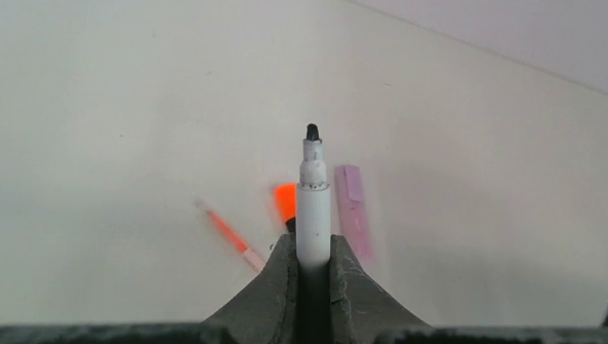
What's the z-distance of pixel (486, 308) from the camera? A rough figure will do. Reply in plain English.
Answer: Around 380 millimetres.
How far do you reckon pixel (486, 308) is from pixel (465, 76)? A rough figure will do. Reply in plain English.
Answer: Close to 375 millimetres.
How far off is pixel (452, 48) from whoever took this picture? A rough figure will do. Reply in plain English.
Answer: It's 678 millimetres away.
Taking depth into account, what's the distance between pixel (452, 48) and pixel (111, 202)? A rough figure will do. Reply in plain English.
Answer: roughly 550 millimetres
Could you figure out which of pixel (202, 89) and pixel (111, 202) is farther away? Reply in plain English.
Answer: Pixel (202, 89), it's more distant.
